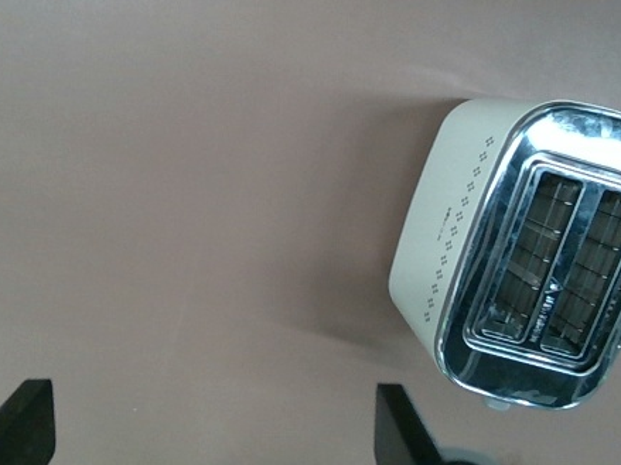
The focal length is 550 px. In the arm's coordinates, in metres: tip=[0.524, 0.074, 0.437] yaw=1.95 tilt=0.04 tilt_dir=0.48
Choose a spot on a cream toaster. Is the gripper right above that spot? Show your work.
Cream toaster: at (550, 250)
Where the gripper would land: (239, 186)
Error right in the picture ≈ 0.255 m
Error up in the picture ≈ -0.034 m
Picture right, in the arm's axes = (cos(yaw), sin(yaw)) = (cos(1.95), sin(1.95)) = (-0.370, 0.929)
Picture up, in the arm's axes = (-sin(yaw), cos(yaw)) = (-0.929, -0.370)
Move = error right * picture right + error up * picture up = 0.255 * (-0.370, 0.929) + (-0.034) * (-0.929, -0.370) = (-0.063, 0.249) m
Goal = tip + move = (0.524, 0.074) + (-0.063, 0.249) = (0.461, 0.323) m
Distance to move = sqrt((-0.063)^2 + 0.249^2) = 0.257 m
Lined up (within 0.02 m)? 0.257 >= 0.02, so no
